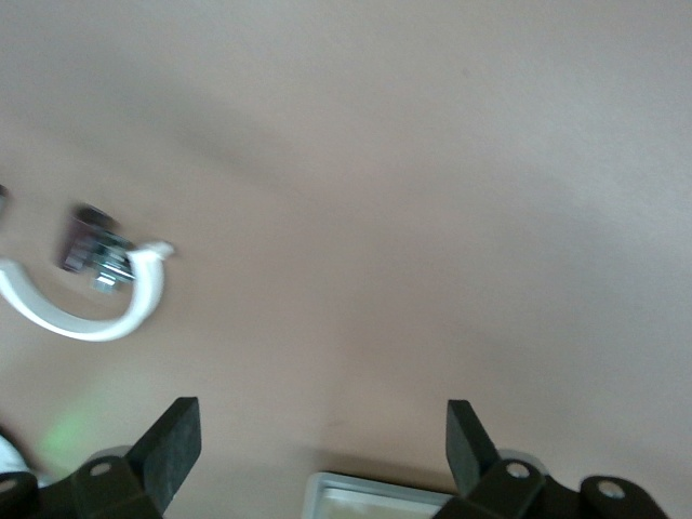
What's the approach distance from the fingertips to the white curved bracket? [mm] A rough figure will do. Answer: 259mm
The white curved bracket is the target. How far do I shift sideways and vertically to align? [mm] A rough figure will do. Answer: left by 327mm, up by 14mm
